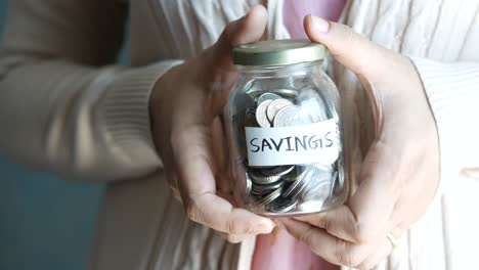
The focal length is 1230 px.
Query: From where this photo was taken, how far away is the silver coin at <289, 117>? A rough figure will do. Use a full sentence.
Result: The photo places the silver coin at <289, 117> at a depth of 0.86m.
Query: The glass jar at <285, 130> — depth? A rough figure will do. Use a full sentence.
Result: Looking through the camera, the glass jar at <285, 130> is about 0.85m away.
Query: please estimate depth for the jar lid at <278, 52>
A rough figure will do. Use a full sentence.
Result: The depth of the jar lid at <278, 52> is 0.85m.
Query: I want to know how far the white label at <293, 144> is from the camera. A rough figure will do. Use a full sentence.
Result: From the look of it, the white label at <293, 144> is 0.85m from the camera.
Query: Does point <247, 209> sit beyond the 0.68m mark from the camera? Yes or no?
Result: yes
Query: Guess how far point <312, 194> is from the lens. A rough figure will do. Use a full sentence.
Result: From the lens, point <312, 194> is about 0.88m away.
